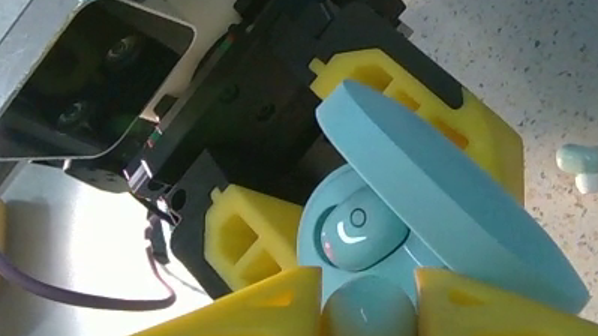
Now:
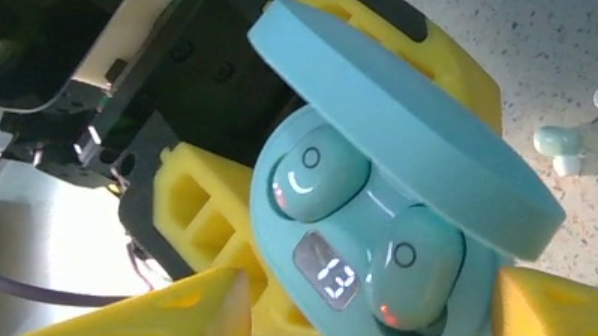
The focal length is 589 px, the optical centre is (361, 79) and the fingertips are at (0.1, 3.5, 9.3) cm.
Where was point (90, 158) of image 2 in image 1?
[139, 186]
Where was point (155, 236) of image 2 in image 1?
[205, 267]
